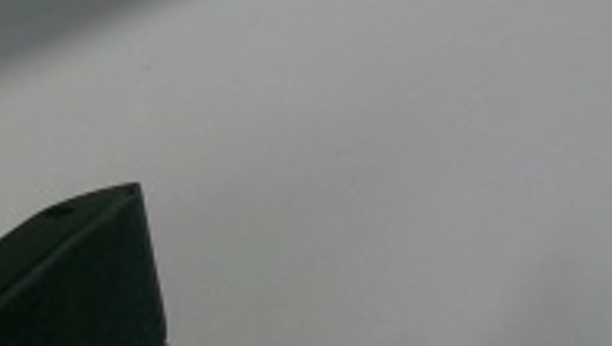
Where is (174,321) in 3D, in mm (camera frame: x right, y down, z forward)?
(-28, 33, 156)

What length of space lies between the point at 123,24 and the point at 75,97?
1.21 inches

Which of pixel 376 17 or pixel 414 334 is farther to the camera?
pixel 376 17

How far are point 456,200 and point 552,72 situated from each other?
0.06 meters

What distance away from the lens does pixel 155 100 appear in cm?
19.9

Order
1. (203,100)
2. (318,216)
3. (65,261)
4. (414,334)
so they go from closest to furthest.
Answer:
(65,261) → (414,334) → (318,216) → (203,100)

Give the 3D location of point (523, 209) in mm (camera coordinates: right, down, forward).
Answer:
(55, 9, 169)

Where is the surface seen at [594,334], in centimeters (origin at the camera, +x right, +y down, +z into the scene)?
(6.5, 3.6, 14.6)

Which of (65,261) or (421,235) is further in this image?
(421,235)

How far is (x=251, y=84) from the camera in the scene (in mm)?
202

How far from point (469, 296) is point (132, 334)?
0.09 meters

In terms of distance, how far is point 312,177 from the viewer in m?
0.18

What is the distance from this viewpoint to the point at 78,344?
83 millimetres

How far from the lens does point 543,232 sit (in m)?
0.16

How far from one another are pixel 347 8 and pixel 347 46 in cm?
1.8

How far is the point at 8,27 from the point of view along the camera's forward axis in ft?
0.73

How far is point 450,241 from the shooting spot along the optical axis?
16.4 centimetres

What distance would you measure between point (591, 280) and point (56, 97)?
14.8 cm

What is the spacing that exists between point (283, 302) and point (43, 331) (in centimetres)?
8.4

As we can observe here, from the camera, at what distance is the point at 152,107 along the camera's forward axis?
0.651 feet

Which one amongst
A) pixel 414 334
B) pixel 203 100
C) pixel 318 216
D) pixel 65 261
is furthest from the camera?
pixel 203 100

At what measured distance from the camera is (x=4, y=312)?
7.2 cm

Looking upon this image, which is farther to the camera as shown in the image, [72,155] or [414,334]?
[72,155]
